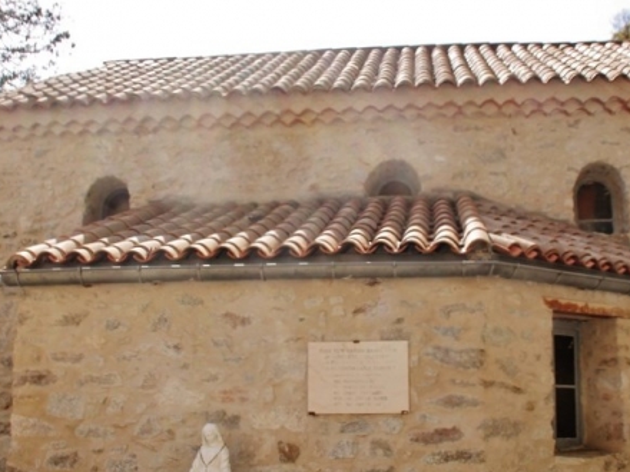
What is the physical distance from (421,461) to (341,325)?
1264mm

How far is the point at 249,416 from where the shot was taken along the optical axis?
611 centimetres

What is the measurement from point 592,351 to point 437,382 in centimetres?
197

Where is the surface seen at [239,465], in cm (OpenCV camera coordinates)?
(-61, 188, 605)

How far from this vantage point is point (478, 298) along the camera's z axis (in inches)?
235

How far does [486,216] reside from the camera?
24.5 feet

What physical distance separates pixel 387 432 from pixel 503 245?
1.80m

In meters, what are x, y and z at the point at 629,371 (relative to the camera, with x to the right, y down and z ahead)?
(2.92, 1.26, 6.65)

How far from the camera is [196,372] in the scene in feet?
20.6

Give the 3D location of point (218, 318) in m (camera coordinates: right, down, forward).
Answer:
(-0.82, 0.70, 6.33)

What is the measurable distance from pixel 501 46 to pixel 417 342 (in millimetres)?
7292

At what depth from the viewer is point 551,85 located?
8.55m

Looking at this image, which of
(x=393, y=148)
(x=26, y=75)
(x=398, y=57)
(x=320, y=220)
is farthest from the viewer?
(x=26, y=75)

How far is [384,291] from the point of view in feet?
20.0

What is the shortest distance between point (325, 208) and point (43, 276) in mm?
2989

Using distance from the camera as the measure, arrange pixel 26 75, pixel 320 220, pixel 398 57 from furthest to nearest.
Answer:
pixel 26 75, pixel 398 57, pixel 320 220

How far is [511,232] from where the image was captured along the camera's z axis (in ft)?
22.5

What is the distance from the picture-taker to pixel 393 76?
9400 mm

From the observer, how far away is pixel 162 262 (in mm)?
6439

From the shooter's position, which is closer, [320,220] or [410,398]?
[410,398]

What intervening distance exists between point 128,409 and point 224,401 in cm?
84

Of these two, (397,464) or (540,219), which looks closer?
(397,464)
